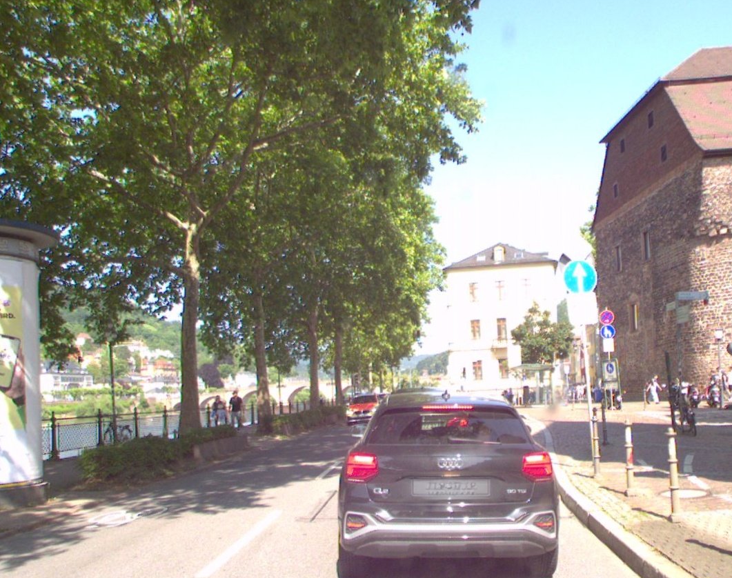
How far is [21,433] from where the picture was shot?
10.5 metres

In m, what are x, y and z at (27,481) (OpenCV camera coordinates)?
(-5.17, 2.97, 10.44)

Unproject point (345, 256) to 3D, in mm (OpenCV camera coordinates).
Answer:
(-790, -1273, 30379)

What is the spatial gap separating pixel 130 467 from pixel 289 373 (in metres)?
37.1

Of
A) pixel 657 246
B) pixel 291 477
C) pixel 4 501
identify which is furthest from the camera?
pixel 657 246

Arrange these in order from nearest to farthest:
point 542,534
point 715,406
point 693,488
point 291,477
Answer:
point 542,534 → point 693,488 → point 291,477 → point 715,406

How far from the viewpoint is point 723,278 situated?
1480 inches

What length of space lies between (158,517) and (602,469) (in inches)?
254

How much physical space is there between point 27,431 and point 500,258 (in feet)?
203

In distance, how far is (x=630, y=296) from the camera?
4792cm

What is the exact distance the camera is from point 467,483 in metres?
4.99

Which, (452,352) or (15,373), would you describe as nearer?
(15,373)

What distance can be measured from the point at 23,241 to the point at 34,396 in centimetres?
249

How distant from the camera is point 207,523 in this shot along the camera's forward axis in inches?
314

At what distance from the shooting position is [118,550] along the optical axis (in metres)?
6.91

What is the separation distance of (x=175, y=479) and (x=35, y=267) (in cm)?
500

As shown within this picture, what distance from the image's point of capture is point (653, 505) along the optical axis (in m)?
6.76

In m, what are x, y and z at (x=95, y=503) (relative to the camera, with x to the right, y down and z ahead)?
(-4.30, 3.42, 10.74)

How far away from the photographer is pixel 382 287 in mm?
37409

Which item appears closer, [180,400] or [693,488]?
[693,488]

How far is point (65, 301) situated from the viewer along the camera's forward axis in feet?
71.9

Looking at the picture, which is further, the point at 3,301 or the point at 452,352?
the point at 452,352

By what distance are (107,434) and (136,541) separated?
46.6ft
